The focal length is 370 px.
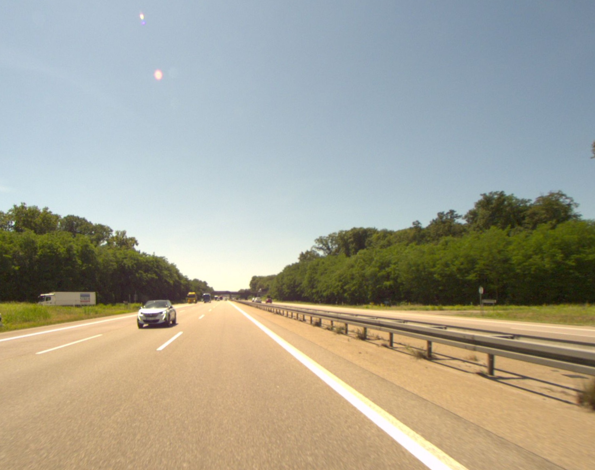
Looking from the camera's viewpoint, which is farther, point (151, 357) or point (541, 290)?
point (541, 290)

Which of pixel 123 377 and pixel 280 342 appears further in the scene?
pixel 280 342

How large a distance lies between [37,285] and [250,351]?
74.1 m

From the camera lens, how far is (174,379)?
6885mm

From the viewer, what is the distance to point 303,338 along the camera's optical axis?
1407cm

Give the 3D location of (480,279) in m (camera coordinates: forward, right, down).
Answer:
(80.80, 34.78, 9.57)

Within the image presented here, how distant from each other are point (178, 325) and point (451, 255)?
66.7 m

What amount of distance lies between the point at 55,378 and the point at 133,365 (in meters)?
1.93

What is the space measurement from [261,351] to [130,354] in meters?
4.01

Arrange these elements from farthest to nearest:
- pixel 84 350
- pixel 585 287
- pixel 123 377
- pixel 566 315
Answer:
pixel 585 287
pixel 566 315
pixel 84 350
pixel 123 377

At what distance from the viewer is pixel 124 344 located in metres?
12.4

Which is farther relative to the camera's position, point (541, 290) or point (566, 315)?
point (541, 290)

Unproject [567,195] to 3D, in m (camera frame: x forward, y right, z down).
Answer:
(94.42, 55.38, -6.86)

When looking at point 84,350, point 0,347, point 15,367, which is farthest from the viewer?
point 0,347

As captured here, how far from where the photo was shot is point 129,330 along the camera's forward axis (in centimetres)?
1789

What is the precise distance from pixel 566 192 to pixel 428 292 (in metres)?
39.8

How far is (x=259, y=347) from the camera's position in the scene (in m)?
11.5

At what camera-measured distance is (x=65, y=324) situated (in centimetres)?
2358

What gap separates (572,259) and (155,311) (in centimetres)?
7169

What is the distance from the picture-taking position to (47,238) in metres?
71.2

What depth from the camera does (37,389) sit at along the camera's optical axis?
19.1 feet

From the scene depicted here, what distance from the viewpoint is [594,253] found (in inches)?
2702

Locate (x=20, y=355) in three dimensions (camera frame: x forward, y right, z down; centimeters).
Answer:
(979, -878, 370)
